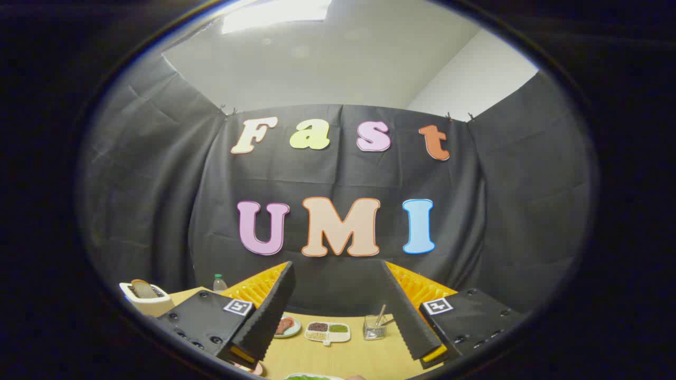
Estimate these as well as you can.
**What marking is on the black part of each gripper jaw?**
Each one has a small square black-and-white marker on it.

**The surface at (215,249) and the small bottle @ (220,284): which one is nearer to the camera?**
the small bottle @ (220,284)

**What is the distance between the camera and the surface at (373,145)?**
32.3 in

**Given the surface at (198,150) and the surface at (332,288), return the one farther from the camera.**
the surface at (198,150)

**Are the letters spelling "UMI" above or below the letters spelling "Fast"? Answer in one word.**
Below

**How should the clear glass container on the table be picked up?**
Gently, keeping it upright.

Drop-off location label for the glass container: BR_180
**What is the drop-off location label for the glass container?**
The drop-off location label for the glass container is BR_180.

